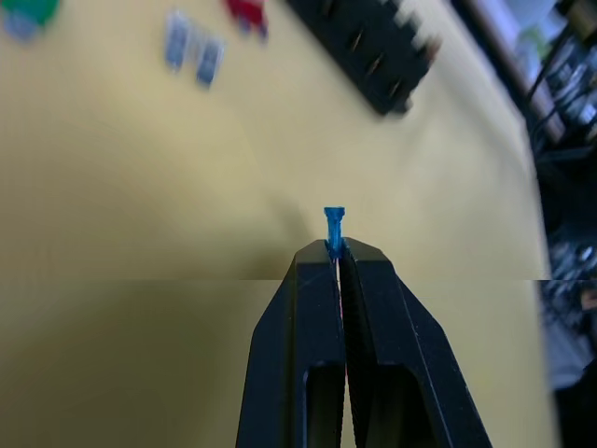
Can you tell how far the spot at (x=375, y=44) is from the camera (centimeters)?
18 centimeters
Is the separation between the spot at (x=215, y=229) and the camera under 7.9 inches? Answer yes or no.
Yes
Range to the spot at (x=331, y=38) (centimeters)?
18 centimeters
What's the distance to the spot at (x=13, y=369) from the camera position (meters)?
0.06 meters
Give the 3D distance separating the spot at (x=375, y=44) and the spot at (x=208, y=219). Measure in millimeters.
132 millimeters
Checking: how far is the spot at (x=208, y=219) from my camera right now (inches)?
4 inches
